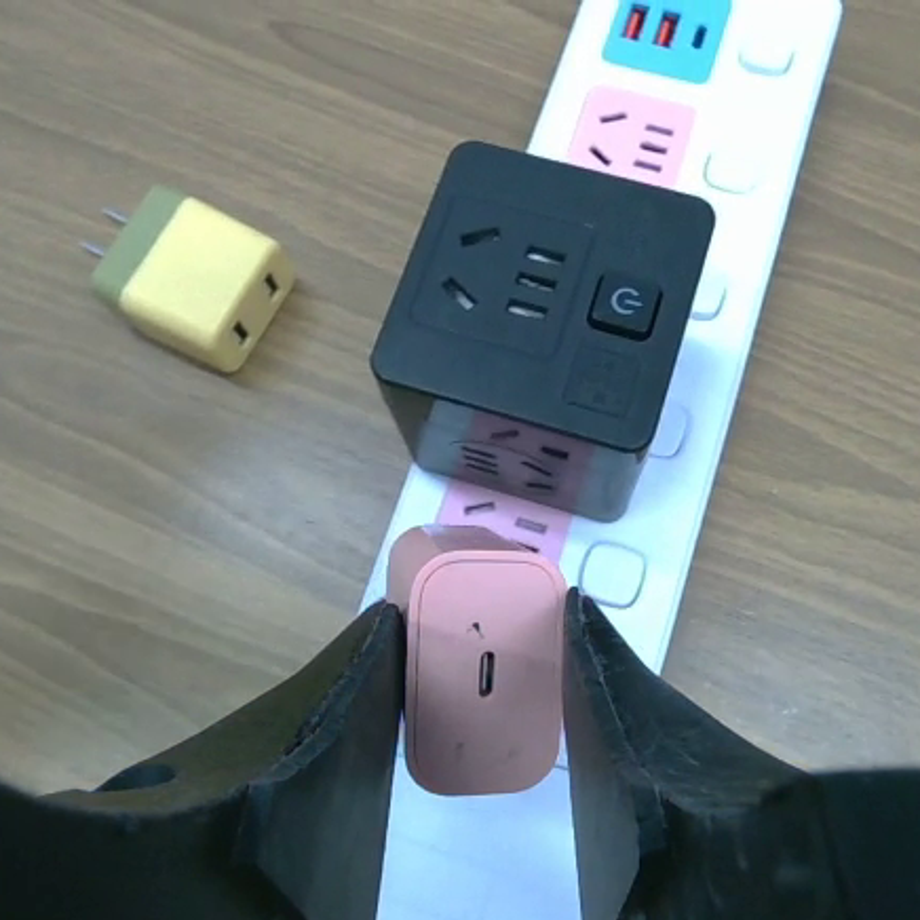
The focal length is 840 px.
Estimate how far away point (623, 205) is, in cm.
17.3
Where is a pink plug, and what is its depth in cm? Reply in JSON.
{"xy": [482, 600], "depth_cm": 13.7}
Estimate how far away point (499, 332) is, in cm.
16.7
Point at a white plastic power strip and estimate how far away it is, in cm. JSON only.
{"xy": [477, 906], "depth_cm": 19.4}
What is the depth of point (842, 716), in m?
0.23
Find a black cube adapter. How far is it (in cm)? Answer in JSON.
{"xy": [524, 357], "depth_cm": 16.5}
